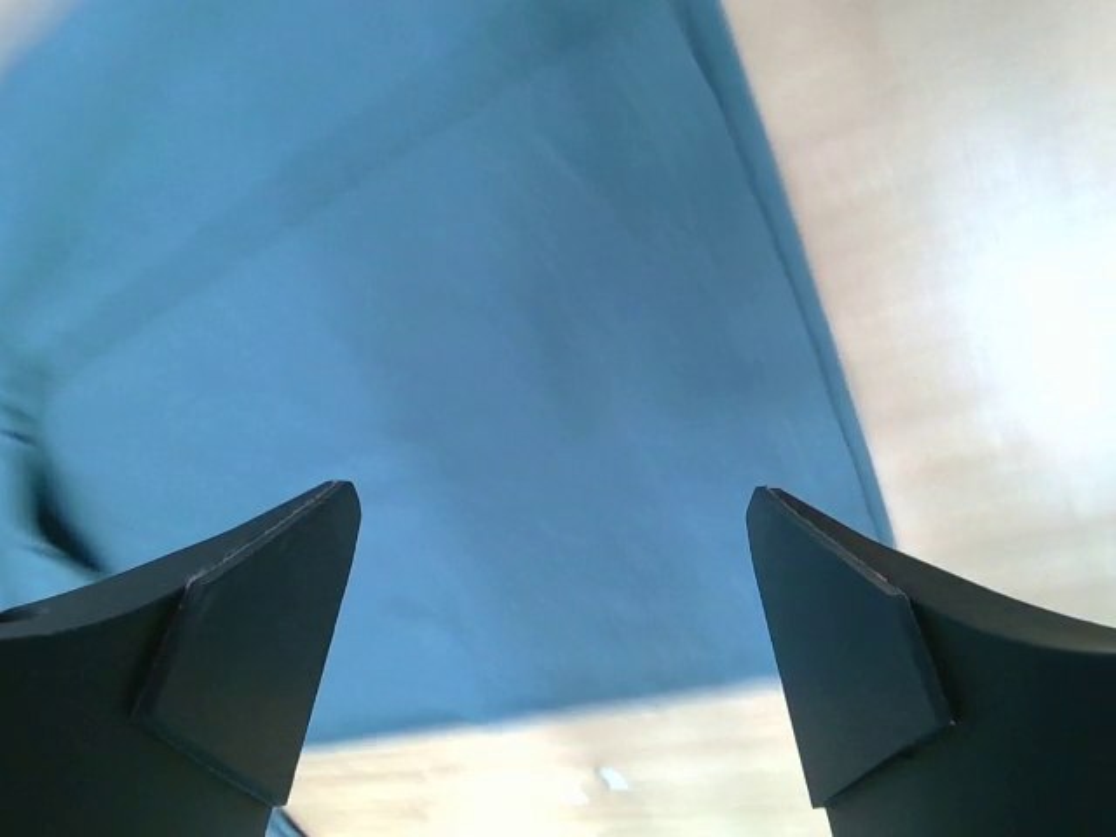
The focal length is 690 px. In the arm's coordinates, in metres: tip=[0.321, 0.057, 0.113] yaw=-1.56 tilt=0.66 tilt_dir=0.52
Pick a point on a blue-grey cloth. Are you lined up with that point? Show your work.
Blue-grey cloth: at (455, 257)
Spot straight below the gripper: (655, 384)
Offset right in the image ≈ -0.077 m
Offset up in the image ≈ 0.041 m
Image right, in the arm's axes = (cos(yaw), sin(yaw)) = (cos(-1.56), sin(-1.56)) = (0.011, -1.000)
Image up, in the arm's axes = (-sin(yaw), cos(yaw)) = (1.000, 0.011)
Move = offset right · image right + offset up · image up = -0.077 · (0.011, -1.000) + 0.041 · (1.000, 0.011) = (0.040, 0.077) m
New position = tip + move = (0.321, 0.057) + (0.040, 0.077) = (0.361, 0.134) m
Length of the move = √(0.040² + 0.077²) = 0.087 m
Lined up (within 0.02 m)? 0.087 ≥ 0.02, so no
